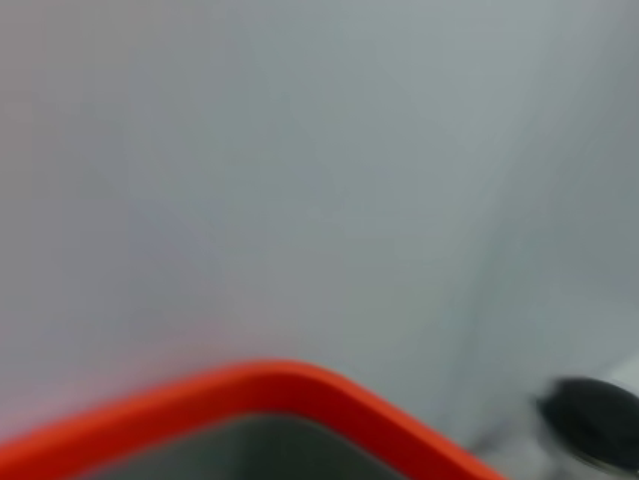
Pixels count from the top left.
<question>How far away does the point at <408, 135> sit from the point where this was shot, in cm? No need to be exact. Just the number.</question>
<answer>44</answer>
<question>Could you estimate how far the point at <314, 85> is from the camera, in cm? No need to be exact. Just the number.</question>
<answer>38</answer>
<question>I'd like the distance from the camera to the point at <228, 382>. (in cm) No need to be exact. Just the number.</question>
<answer>40</answer>
<question>Let me know the depth of the point at <233, 281>. (in cm) No need to be exact. Just the number.</question>
<answer>40</answer>
<question>What is the distance between the point at <348, 40> and the point at <228, 382>, measured point to point, in cm? No need to be exact. Just the number.</question>
<answer>15</answer>
<question>Checking: how far is the point at <321, 124> from the point at <314, 85>, in cm? No need to be exact. Just the number.</question>
<answer>2</answer>
<question>Give the depth of the point at <321, 124> relative to the camera. (in cm) No need to be exact. Just the number.</question>
<answer>39</answer>
<question>Measure how far the point at <408, 135> and the point at <358, 394> are from each other. (in cm) No need to be exact. Just the number.</question>
<answer>13</answer>
